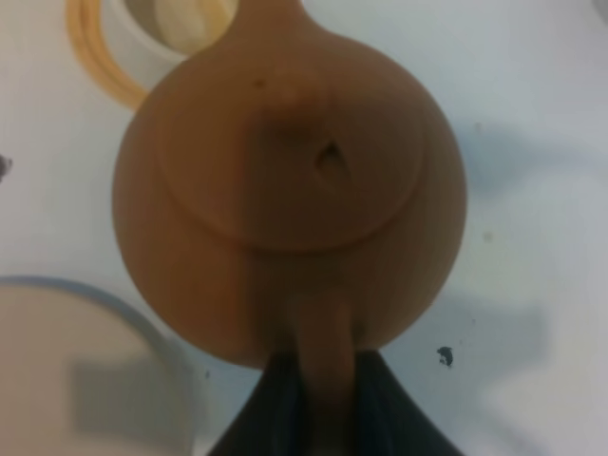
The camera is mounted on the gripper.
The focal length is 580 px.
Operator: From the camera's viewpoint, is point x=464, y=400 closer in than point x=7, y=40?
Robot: No.
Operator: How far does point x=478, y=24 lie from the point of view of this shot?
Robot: I'd say 10.9 inches.
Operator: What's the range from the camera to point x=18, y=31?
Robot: Around 7.9 inches.
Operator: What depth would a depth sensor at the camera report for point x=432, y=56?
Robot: About 10.4 inches from the camera.
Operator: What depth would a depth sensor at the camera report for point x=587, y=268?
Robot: It's roughly 11.1 inches from the lens.
